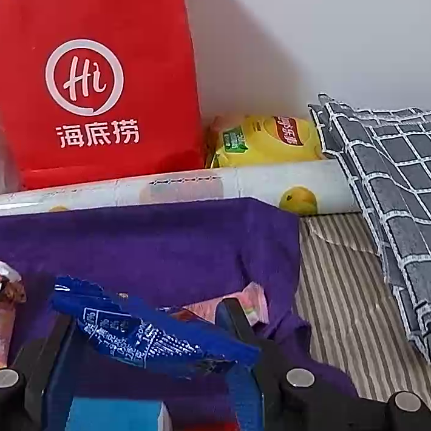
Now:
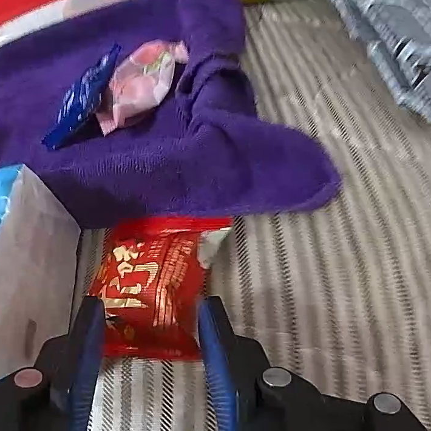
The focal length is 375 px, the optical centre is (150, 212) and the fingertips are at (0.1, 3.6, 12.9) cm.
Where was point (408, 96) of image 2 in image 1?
[416, 337]
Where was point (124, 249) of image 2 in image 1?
out of view
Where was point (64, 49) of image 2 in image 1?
[135, 230]
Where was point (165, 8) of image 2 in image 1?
[234, 216]
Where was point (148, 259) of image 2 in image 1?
out of view
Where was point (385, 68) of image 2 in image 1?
[403, 311]
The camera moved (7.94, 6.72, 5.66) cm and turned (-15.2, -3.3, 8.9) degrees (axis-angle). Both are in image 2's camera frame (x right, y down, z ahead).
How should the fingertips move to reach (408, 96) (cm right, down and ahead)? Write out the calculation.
Match in image 1: (416, 337)
Lens distortion: too large to triangulate
Depth ≈ 16.2 cm
Right of the camera ≈ 14.1 cm
Down from the camera ≈ -6.4 cm
From the fingertips = (right, down, depth) − fingertips = (14.1, -6.4, 16.2) − (0.1, 3.6, 12.9) = (14.0, -10.0, 3.3) cm
Is that point where the fingertips would close? no
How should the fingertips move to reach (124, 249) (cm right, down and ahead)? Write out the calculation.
Match in image 1: out of view, so can't triangulate
Depth ≈ 15.2 cm
Right of the camera = (x − centre x) × depth ÷ focal length = (124 − 150) × 15.2 ÷ 375 = -1.1 cm
Down from the camera = (y − centre y) × depth ÷ focal length = (249 − 212) × 15.2 ÷ 375 = 1.5 cm
From the fingertips = (right, down, depth) − fingertips = (-1.1, 1.5, 15.2) − (0.1, 3.6, 12.9) = (-1.2, -2.1, 2.3) cm
Is that point where the fingertips would close? no
